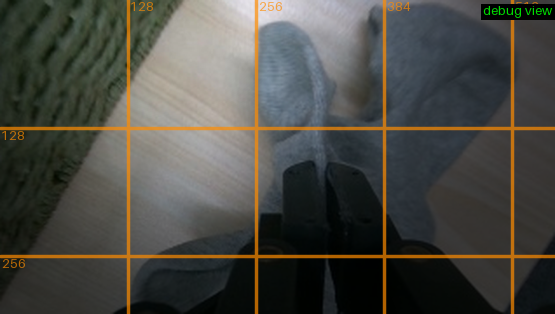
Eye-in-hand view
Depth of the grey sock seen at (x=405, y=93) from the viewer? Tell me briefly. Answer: Approximately 0.131 m.
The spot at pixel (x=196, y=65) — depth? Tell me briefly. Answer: Roughly 0.157 m.
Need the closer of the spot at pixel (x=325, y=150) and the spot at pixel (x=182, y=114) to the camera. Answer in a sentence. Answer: The nearer one is the spot at pixel (x=325, y=150).
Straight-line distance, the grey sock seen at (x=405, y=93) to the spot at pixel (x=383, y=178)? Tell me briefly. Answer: roughly 0.032 m
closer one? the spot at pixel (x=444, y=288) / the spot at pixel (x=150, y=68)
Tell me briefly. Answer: The spot at pixel (x=444, y=288), I think.
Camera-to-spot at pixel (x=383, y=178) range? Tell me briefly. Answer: 0.139 m.
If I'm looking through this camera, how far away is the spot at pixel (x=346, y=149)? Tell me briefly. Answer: Estimated at 0.139 m.
